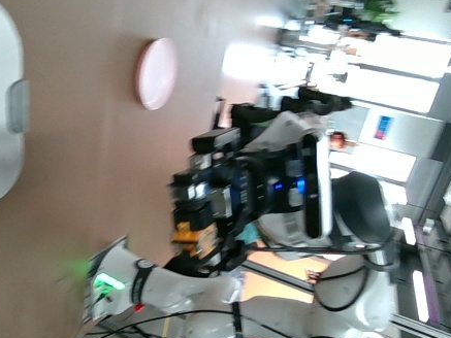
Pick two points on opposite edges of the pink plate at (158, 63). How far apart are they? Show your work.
Physical size ≈ 18.6 cm
Edges: (156, 40), (156, 108)
Apparent size = 108 - 40 = 68 px
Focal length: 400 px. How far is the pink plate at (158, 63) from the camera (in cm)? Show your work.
Distance from the camera = focal length × physical size / apparent size = 400 × 18.6 / 68 = 109.4 cm
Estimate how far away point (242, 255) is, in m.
0.416
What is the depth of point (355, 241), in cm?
51.3
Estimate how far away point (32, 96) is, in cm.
71.7
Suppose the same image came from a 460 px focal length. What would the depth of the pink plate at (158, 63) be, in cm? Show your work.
Distance from the camera = focal length × physical size / apparent size = 460 × 18.6 / 68 = 125.8 cm
